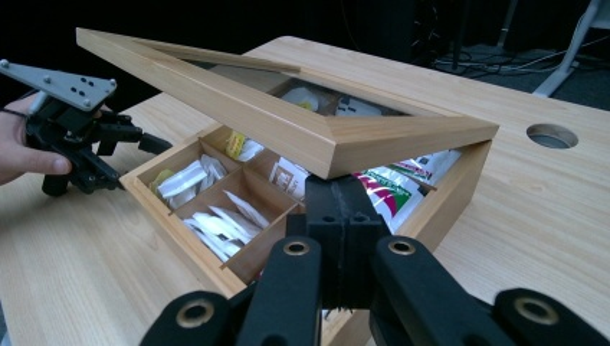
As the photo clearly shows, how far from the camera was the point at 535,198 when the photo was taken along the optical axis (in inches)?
11.79

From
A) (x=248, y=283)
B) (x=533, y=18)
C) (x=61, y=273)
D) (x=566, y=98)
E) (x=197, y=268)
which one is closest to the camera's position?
(x=248, y=283)

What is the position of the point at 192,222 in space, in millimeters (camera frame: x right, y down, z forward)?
(-86, 38, 239)

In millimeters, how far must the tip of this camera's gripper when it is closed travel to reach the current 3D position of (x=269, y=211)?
163

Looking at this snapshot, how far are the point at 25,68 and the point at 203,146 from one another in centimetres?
16.8

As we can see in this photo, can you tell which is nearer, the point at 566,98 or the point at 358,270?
the point at 358,270

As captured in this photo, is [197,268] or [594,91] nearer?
[197,268]

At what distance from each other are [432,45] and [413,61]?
0.687 feet

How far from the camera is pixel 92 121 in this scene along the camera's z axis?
33.5 cm

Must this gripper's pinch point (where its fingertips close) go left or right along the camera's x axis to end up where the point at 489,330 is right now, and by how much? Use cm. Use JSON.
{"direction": "right", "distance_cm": 1.9}

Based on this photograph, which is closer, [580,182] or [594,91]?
[580,182]

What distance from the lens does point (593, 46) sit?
173.1 cm

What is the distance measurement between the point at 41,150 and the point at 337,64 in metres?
0.445

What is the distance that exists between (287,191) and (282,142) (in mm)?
166

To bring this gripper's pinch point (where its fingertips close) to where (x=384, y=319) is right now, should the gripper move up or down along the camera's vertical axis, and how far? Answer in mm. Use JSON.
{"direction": "down", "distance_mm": 27}

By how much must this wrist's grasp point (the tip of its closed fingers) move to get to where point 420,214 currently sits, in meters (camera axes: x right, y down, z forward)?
(0.070, 0.021, 0.100)

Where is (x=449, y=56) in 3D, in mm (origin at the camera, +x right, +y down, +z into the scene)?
(911, -726, 1953)

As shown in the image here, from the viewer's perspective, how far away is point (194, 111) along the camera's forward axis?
0.498 meters

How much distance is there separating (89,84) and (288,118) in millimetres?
302

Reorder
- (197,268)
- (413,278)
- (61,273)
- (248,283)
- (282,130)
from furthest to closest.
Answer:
(61,273)
(197,268)
(248,283)
(282,130)
(413,278)

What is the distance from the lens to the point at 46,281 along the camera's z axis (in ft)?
0.963

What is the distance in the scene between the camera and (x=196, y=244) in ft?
0.695

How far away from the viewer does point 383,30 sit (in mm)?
1615

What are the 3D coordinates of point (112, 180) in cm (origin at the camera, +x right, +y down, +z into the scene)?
(-20.0, 0.8, 32.5)

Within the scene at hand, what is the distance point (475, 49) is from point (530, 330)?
2378mm

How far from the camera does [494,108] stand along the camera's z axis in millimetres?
414

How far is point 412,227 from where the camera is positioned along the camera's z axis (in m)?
0.205
